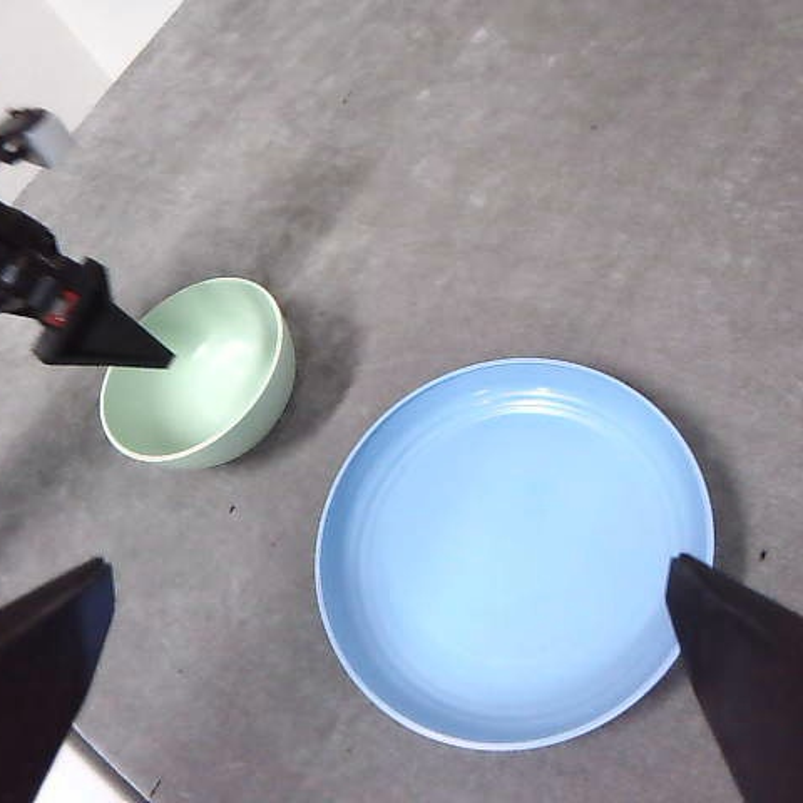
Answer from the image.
L/R of the blue plate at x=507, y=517 w.r.t. gripper ... right
gripper lateral delta to the green bowl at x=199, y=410 ... left by 0.13 meters
gripper approach offset of the blue plate ... 0.24 meters
tool tip to the green bowl along axis ... 0.38 meters
